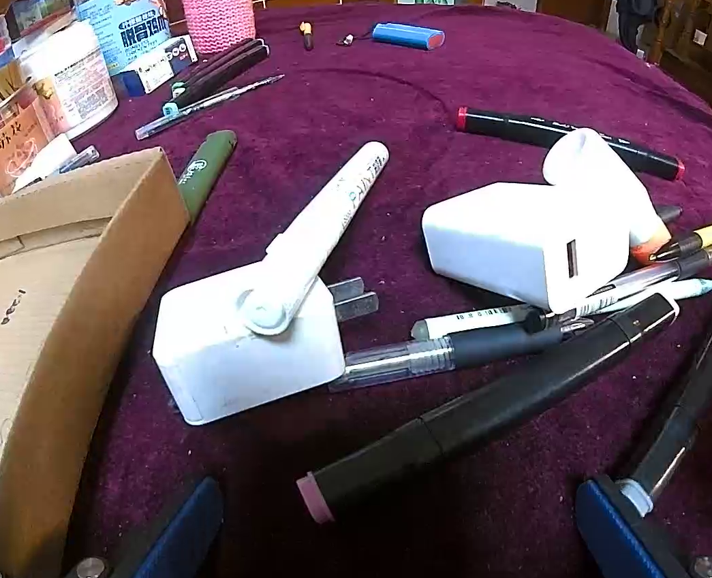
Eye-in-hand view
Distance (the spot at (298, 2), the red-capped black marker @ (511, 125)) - 1.034 m
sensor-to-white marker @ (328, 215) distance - 0.131 m
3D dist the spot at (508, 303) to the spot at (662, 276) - 0.066 m
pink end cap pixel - (316, 498)
